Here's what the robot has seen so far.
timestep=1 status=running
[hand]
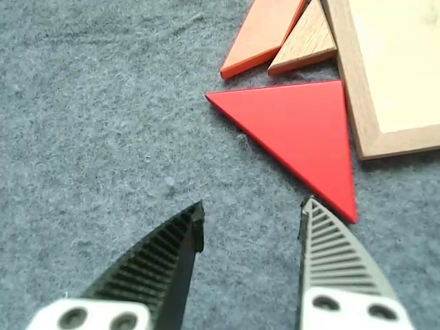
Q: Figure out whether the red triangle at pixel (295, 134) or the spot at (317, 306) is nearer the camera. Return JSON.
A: {"answer": "spot at (317, 306)"}
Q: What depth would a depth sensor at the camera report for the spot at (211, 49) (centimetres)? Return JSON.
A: {"answer_cm": 17.6}
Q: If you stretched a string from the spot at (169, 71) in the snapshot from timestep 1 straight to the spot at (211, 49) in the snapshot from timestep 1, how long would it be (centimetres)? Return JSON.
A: {"answer_cm": 2.7}
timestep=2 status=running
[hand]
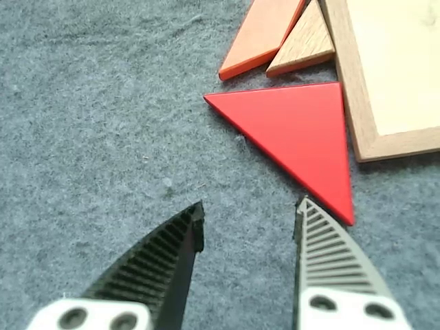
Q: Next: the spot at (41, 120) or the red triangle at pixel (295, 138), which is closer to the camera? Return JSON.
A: {"answer": "red triangle at pixel (295, 138)"}
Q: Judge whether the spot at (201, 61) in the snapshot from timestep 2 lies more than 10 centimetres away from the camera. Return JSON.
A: {"answer": true}
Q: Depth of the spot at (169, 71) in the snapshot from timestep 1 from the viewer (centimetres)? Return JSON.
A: {"answer_cm": 17.9}
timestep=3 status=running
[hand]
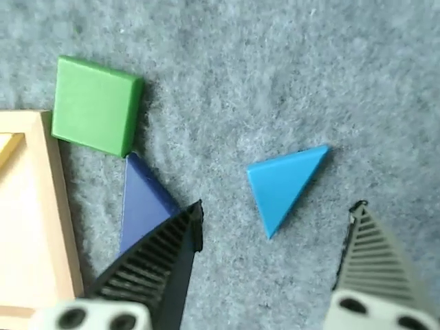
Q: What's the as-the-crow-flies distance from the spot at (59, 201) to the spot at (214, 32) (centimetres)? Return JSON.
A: {"answer_cm": 10.4}
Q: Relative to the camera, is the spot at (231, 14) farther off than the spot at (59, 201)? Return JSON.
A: {"answer": false}
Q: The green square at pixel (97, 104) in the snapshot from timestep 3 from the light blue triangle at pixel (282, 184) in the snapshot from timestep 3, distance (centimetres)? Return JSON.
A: {"answer_cm": 8.3}
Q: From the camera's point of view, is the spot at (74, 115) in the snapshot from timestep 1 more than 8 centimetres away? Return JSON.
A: {"answer": true}
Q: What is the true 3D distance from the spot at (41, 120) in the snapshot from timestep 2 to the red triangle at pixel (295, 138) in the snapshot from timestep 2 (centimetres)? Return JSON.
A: {"answer_cm": 15.4}
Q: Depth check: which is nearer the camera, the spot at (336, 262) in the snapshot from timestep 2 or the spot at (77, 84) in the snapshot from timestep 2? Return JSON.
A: {"answer": "spot at (336, 262) in the snapshot from timestep 2"}
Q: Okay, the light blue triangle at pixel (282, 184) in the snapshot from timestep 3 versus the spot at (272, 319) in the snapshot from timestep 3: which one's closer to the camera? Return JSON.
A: {"answer": "light blue triangle at pixel (282, 184) in the snapshot from timestep 3"}
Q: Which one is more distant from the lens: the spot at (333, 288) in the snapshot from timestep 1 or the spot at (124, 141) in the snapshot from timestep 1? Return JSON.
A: {"answer": "spot at (124, 141) in the snapshot from timestep 1"}
